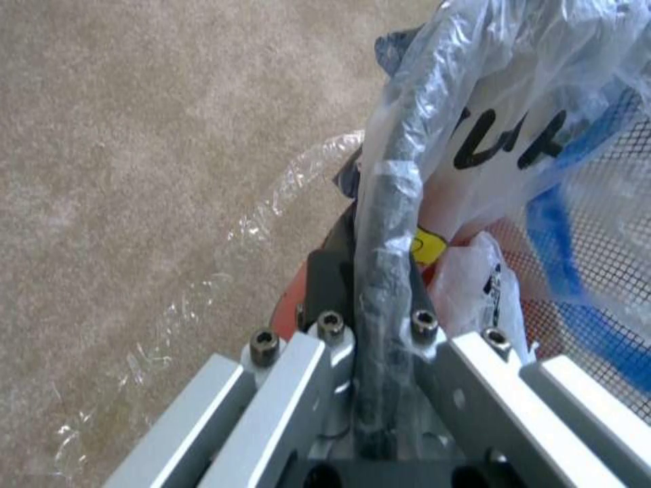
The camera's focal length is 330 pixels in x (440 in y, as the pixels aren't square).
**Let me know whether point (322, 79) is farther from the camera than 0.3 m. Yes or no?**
yes

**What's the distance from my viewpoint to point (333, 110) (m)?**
0.630 m

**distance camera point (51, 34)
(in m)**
0.488 m

